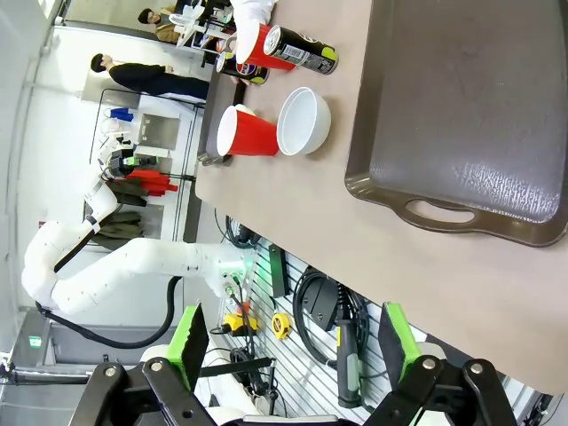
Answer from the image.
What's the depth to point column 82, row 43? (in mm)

3148mm

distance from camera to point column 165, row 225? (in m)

4.342m

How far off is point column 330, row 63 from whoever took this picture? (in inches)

19.1in

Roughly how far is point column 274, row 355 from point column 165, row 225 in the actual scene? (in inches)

152.9in

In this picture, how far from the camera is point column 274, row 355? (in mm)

864mm

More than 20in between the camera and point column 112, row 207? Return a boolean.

true

